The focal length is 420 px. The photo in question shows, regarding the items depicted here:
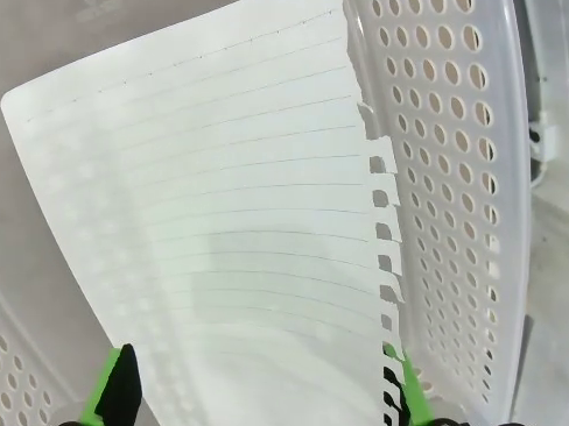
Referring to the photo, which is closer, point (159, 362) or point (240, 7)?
point (240, 7)

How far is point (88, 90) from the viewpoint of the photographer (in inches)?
5.40

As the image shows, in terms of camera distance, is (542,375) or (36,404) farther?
(542,375)

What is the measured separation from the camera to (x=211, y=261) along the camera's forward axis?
170 millimetres

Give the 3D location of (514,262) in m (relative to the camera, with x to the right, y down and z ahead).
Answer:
(0.082, 0.017, 0.135)

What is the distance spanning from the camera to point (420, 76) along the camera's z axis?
0.14m

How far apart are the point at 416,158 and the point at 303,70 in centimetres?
5.8

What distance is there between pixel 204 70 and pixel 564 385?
6.190ft

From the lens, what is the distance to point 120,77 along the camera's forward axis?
138 millimetres

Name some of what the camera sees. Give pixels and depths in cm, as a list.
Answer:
- white basket (442, 122): 14.2 cm

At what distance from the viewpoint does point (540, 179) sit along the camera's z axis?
4.232 feet

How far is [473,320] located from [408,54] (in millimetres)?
116

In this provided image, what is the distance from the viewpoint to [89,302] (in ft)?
0.54

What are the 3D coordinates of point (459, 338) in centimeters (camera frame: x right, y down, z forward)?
(8.7, 6.0, 19.0)

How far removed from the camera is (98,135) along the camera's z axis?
0.14m

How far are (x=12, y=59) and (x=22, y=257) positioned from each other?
0.08 meters

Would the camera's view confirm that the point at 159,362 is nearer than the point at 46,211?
No

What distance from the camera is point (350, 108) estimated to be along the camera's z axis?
0.544 feet
